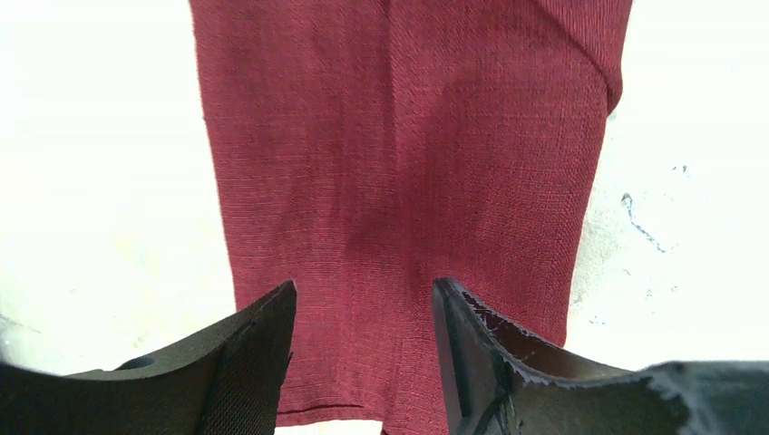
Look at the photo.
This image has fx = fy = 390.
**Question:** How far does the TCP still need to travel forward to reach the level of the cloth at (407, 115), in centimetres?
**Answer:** 5.0

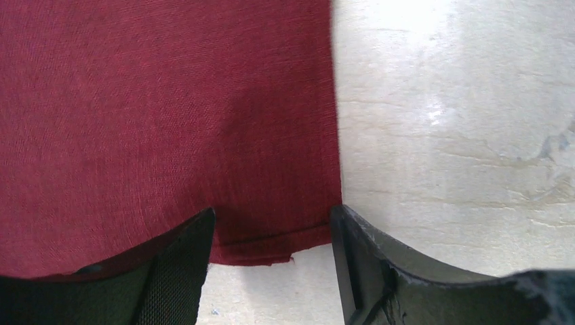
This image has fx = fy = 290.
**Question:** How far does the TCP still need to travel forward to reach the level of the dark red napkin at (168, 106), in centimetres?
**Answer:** 3.5

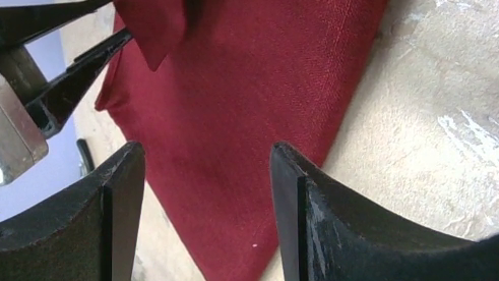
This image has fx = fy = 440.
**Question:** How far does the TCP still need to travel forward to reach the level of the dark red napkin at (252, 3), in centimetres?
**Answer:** 10.1

